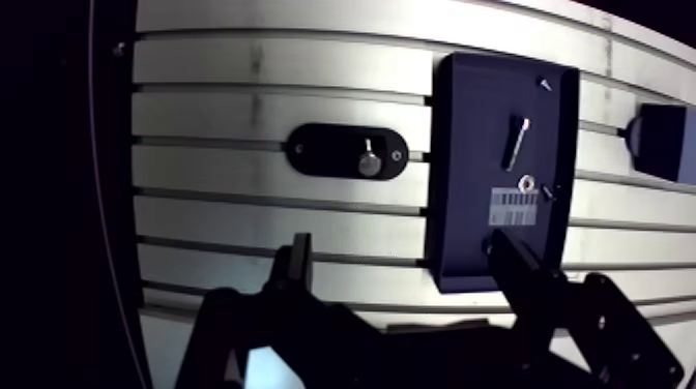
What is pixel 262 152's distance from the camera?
0.343m

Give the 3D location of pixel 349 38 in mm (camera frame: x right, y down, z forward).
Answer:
(14, -139, 326)

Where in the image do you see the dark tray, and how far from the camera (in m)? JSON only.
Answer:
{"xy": [467, 155], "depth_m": 0.335}

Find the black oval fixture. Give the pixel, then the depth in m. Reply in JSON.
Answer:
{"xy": [347, 151], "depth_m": 0.332}

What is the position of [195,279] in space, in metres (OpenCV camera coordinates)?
(-0.137, 0.081, 0.373)

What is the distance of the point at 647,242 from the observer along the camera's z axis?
360mm

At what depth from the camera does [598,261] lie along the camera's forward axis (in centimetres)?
36.5

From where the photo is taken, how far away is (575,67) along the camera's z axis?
0.295 m

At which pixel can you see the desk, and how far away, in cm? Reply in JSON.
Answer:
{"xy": [228, 115], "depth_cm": 33.6}

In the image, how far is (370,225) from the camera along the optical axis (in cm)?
35.8

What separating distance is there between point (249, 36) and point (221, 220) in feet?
0.557

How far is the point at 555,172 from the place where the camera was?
0.336m

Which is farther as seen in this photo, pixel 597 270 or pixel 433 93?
pixel 597 270

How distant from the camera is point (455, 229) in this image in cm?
34.9

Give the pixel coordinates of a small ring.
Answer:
(526, 182)

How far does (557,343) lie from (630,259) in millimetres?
132

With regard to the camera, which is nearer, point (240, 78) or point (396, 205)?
point (240, 78)

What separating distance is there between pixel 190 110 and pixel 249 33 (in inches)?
3.40

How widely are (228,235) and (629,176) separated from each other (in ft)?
1.387

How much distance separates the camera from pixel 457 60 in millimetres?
313
